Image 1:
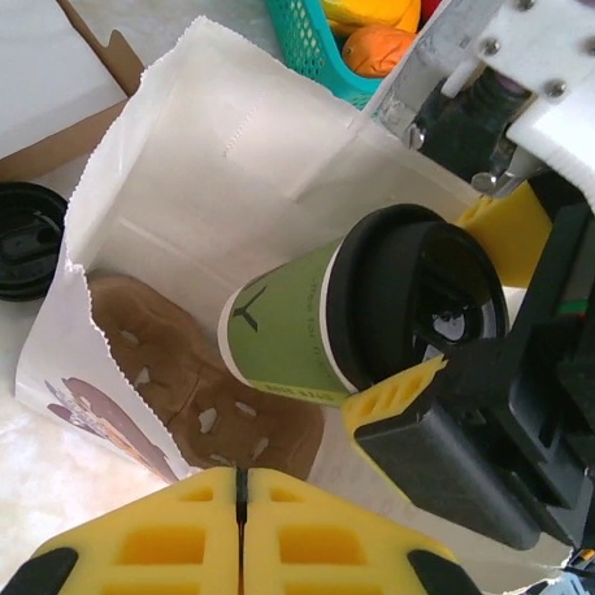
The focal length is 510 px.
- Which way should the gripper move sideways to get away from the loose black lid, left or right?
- right
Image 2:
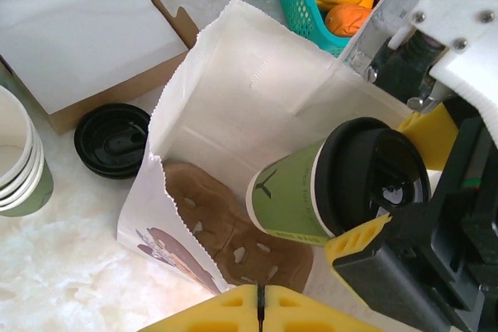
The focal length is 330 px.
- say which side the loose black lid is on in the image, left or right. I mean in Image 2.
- left
